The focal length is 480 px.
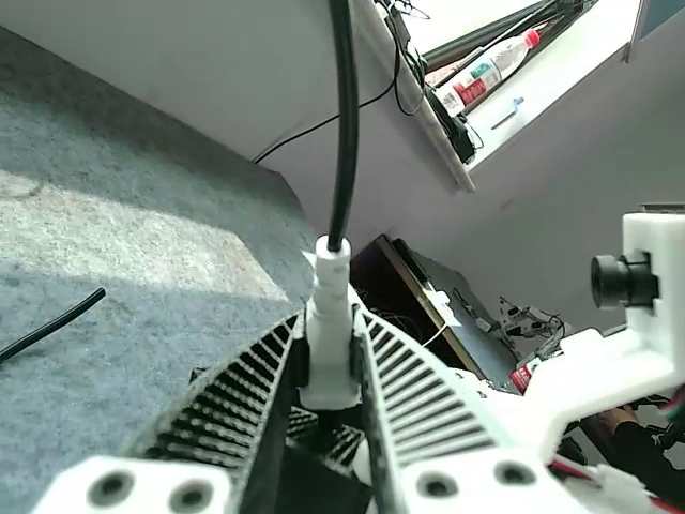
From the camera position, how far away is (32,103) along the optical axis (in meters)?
0.369

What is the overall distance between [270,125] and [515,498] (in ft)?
2.249

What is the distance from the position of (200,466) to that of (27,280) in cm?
22.8

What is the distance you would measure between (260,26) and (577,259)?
168.1 cm

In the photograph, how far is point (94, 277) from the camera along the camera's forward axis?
0.298 metres

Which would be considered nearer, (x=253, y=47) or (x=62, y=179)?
(x=62, y=179)

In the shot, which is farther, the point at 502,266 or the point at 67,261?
the point at 502,266

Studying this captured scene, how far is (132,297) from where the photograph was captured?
313mm

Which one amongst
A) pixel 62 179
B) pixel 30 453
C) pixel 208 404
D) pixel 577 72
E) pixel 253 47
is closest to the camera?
pixel 208 404

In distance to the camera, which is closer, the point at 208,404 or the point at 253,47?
the point at 208,404

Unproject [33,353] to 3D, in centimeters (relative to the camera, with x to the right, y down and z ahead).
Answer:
(-14.7, 4.6, 23.0)

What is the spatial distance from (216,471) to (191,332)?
0.917 feet

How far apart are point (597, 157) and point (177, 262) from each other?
182.1cm

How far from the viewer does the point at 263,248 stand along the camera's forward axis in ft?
1.811

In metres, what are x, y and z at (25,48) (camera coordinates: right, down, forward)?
(-0.273, -0.178, 0.413)

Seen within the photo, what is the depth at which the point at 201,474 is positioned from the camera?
0.072 m

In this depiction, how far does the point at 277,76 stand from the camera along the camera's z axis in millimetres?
627

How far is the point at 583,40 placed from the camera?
4.212ft

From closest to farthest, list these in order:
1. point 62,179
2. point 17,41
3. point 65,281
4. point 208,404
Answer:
point 208,404
point 65,281
point 62,179
point 17,41

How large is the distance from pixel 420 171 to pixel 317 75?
0.472 metres

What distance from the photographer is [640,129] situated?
69.50 inches

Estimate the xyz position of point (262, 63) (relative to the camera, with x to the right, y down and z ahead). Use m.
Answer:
(-0.099, -0.237, 0.596)

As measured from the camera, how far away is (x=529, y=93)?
4.296ft
